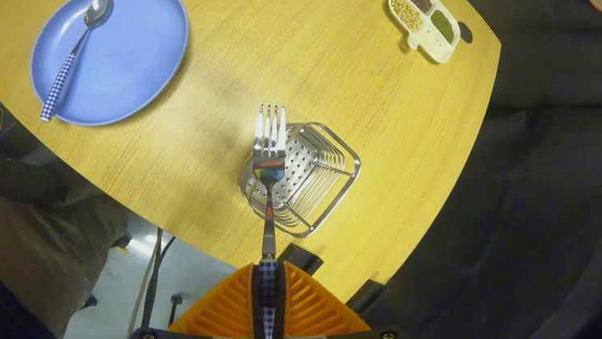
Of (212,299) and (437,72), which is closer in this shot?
(212,299)

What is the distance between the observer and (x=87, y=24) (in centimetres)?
19.1

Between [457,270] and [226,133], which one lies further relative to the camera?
[457,270]

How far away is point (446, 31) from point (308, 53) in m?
0.30

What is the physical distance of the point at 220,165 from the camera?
29.5cm

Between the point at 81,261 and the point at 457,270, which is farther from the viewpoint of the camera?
the point at 457,270

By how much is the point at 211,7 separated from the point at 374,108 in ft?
0.87

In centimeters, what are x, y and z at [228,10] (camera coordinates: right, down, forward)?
(-8.4, -22.7, 26.7)

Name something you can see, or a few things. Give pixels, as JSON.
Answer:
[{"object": "fork", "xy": [270, 169]}, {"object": "wire cutlery holder", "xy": [314, 185]}]

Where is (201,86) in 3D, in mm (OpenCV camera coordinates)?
(-110, -107, 273)

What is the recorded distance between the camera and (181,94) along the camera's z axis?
0.27m

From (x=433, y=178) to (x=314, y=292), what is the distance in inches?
14.81

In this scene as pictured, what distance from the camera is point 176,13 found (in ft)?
0.75

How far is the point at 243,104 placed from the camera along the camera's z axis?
293 mm

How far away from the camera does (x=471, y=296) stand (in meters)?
0.34

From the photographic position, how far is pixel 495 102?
48.9cm

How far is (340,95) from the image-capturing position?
0.33m

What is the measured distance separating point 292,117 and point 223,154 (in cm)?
9.5
